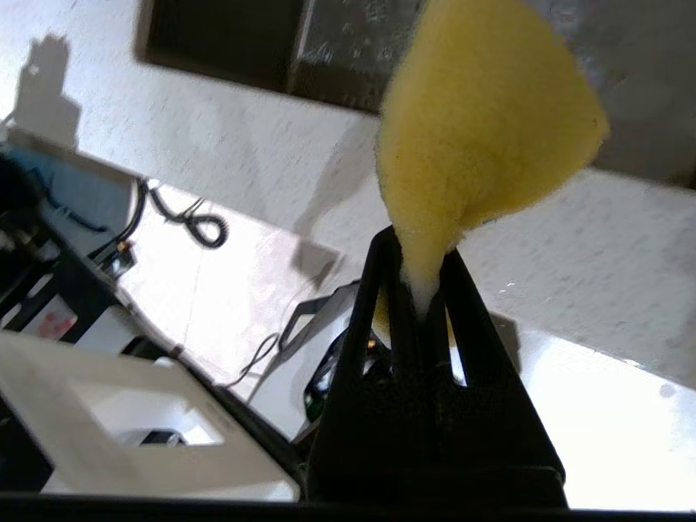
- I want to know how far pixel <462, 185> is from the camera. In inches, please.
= 4.0
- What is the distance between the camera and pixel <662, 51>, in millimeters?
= 416
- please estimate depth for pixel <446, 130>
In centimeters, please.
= 10.2
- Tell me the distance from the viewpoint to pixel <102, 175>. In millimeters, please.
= 1886
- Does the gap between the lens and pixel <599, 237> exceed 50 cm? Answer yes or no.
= No
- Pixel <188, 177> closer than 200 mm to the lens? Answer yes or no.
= No
